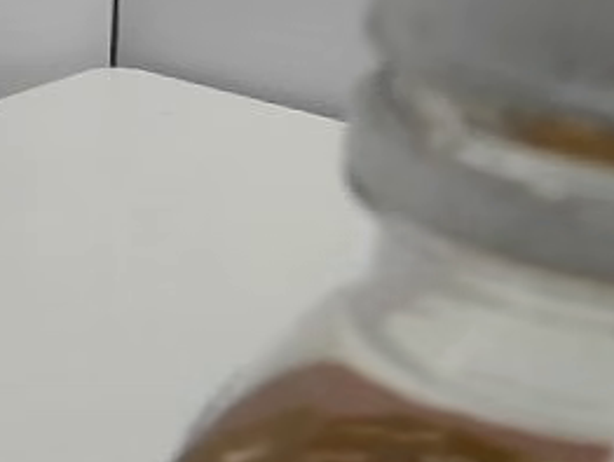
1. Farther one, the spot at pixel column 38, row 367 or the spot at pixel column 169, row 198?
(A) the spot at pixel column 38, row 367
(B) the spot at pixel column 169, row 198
B
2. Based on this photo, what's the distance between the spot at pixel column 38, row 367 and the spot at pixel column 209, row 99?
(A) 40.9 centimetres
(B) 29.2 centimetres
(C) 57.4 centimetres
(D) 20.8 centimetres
B
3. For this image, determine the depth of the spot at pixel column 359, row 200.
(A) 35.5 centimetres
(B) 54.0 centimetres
B
